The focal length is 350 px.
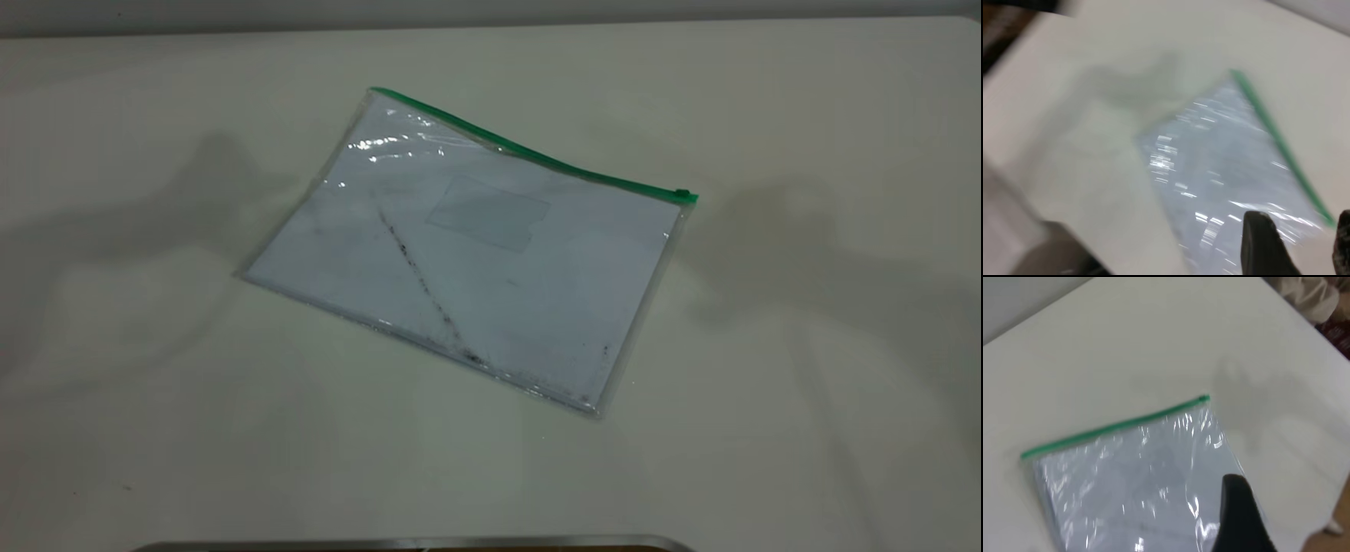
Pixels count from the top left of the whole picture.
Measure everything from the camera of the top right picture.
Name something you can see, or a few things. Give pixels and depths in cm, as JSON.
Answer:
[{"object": "bag", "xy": [1224, 160], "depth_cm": 62.4}]

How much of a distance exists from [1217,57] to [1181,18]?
13.3 cm

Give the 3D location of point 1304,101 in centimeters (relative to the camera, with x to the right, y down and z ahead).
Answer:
(24.4, -6.8, 60.8)

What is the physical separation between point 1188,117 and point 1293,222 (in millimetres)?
265

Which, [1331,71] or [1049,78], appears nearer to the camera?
[1331,71]

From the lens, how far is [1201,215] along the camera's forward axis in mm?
607

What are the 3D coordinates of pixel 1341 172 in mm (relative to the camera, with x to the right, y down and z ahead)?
(281, 51, 555)

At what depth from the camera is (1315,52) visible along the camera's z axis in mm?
629

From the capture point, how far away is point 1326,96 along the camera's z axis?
597 millimetres

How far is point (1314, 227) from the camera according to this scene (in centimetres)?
54.4

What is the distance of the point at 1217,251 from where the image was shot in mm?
581

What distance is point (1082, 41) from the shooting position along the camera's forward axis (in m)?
0.824

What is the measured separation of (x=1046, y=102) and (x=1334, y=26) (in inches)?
24.17

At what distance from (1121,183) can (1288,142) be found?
31.7 centimetres

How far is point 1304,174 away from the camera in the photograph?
0.572 metres

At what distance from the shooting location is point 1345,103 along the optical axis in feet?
1.915
